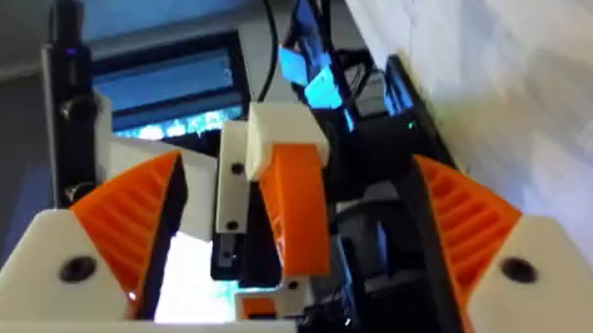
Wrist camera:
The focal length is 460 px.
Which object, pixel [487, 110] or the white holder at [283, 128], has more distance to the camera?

Pixel [487, 110]

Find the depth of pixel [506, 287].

Around 10.4cm

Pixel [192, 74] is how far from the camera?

Around 377.7cm

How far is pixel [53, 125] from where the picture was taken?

Around 30.9cm

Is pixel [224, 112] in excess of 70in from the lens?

Yes

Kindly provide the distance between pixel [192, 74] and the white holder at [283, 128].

Around 373.2cm

